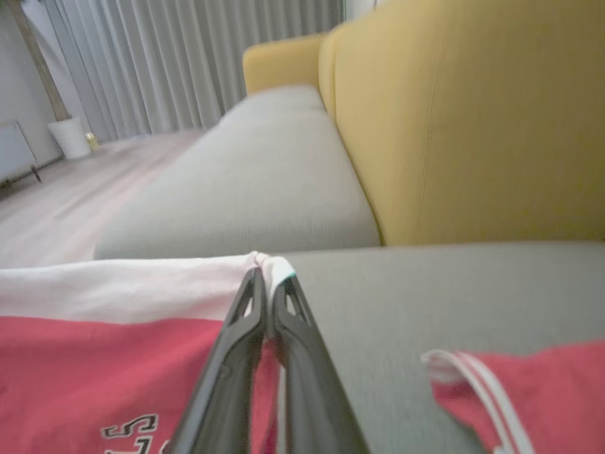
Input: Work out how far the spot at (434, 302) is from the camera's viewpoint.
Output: The distance between the lens and the spot at (434, 302) is 28.9 cm.
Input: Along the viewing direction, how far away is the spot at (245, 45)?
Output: In this image, the depth of the spot at (245, 45) is roughly 331.4 cm.
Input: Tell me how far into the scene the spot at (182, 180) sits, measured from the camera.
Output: The depth at the spot at (182, 180) is 72.1 cm.
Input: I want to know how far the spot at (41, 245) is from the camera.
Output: The distance between the lens and the spot at (41, 245) is 133.4 cm.
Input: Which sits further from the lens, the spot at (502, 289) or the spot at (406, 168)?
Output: Looking at the spot at (406, 168) and the spot at (502, 289), the one further back is the spot at (406, 168).
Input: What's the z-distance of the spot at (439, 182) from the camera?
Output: From the lens, the spot at (439, 182) is about 45.0 cm away.
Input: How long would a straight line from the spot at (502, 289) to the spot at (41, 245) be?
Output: From the spot at (502, 289) to the spot at (41, 245) it is 176.2 cm.
